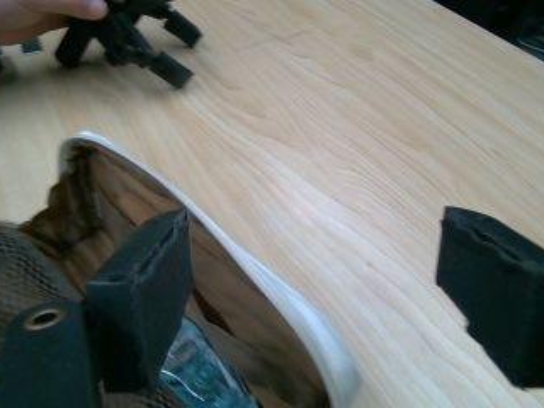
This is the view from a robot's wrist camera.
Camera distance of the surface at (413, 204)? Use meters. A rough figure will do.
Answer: 0.30 meters
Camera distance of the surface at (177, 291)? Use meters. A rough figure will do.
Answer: 0.09 meters
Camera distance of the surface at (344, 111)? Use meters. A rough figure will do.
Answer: 0.37 meters
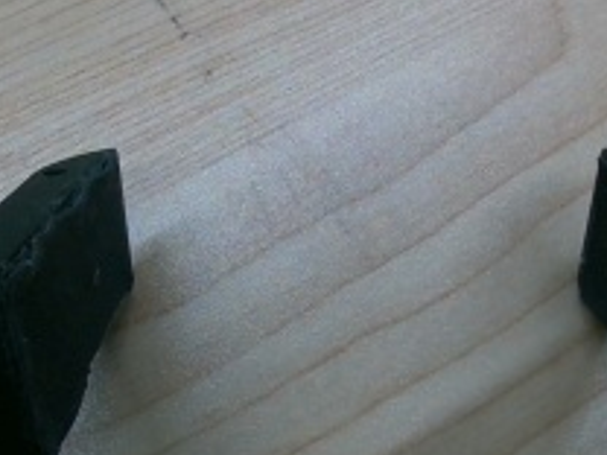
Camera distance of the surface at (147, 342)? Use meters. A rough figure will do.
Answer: 0.10 meters
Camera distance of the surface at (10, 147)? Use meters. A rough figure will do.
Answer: 0.11 meters
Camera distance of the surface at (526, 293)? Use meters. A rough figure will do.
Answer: 0.10 meters
